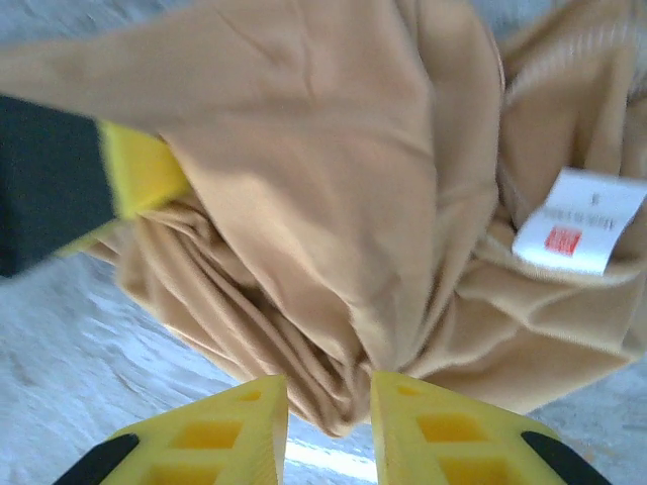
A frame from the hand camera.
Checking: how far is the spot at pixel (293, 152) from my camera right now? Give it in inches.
5.8 in.
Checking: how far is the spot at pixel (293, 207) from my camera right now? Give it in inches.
5.6 in.
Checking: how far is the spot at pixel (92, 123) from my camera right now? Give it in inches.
5.3 in.
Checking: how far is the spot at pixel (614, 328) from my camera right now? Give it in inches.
5.7 in.
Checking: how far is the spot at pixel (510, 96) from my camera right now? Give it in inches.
6.4 in.
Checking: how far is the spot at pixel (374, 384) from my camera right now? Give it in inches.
3.3 in.
